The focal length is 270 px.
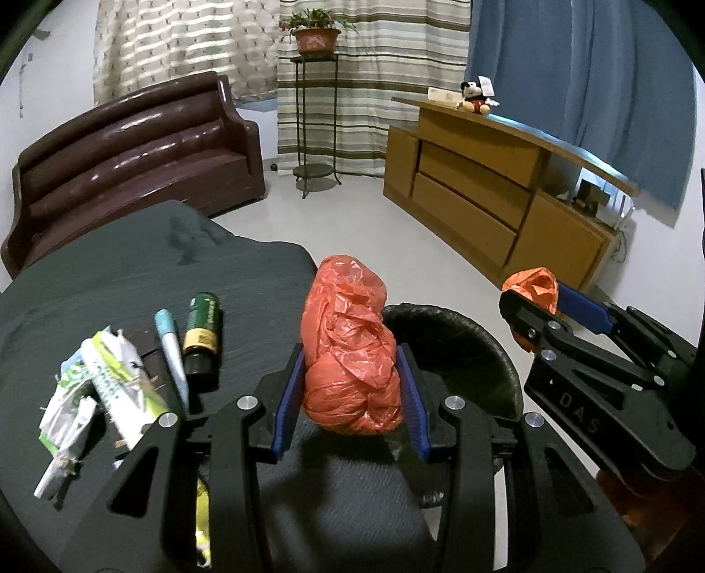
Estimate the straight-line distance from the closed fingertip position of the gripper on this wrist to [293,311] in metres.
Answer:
0.083

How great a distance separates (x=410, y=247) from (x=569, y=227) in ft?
2.534

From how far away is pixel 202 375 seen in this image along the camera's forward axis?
141mm

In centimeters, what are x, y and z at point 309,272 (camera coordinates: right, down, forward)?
(-3.9, -1.2, 23.7)

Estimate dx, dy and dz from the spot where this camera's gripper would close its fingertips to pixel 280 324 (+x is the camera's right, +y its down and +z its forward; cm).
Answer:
(-5.2, -0.7, 6.0)

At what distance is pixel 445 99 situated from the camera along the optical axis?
1065 mm

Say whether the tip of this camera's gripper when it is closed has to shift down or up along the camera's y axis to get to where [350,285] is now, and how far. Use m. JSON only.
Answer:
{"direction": "up", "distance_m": 0.035}

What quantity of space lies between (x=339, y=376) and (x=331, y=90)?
1974 millimetres

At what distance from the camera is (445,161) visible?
3.671 feet

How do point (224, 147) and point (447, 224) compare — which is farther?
point (224, 147)

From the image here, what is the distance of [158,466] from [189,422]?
23 mm

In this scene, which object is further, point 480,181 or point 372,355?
point 480,181

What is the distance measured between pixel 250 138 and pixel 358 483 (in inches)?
66.80

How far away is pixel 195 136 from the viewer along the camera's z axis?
145.4cm

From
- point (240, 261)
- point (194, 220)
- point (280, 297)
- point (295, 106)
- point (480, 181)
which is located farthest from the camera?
point (295, 106)

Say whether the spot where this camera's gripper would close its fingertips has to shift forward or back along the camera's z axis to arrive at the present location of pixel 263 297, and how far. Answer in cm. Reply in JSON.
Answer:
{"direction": "forward", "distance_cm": 7.9}

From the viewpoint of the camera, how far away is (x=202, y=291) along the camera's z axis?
8.34 inches

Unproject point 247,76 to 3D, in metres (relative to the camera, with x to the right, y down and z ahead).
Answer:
(-0.808, -1.594, 1.507)

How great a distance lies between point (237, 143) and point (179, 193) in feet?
1.619

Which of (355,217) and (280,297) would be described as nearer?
(280,297)

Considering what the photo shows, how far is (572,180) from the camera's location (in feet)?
2.684

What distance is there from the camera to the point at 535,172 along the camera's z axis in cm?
71.4

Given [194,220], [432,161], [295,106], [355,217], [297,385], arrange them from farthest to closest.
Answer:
[295,106]
[355,217]
[432,161]
[194,220]
[297,385]

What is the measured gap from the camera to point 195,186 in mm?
1309

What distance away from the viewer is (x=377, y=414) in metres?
0.096

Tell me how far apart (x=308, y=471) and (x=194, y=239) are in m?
0.345

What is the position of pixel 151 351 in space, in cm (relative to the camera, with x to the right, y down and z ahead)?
(-13.3, 4.4, 13.9)
